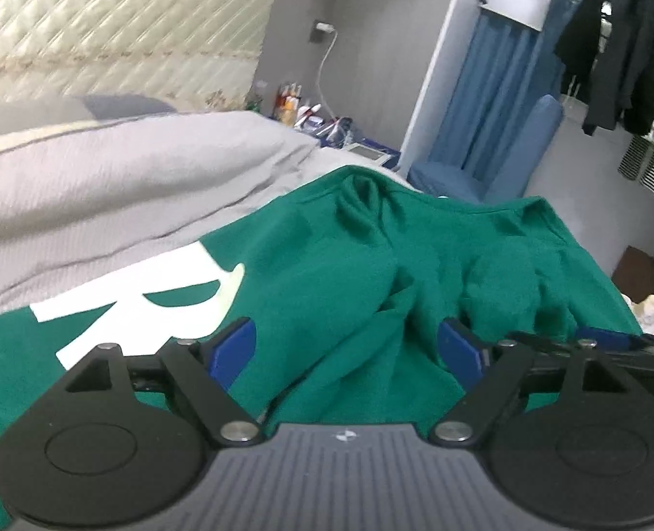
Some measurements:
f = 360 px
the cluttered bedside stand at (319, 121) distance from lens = 1321 mm.
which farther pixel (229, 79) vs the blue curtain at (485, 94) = The blue curtain at (485, 94).
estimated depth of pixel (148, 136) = 410 mm.
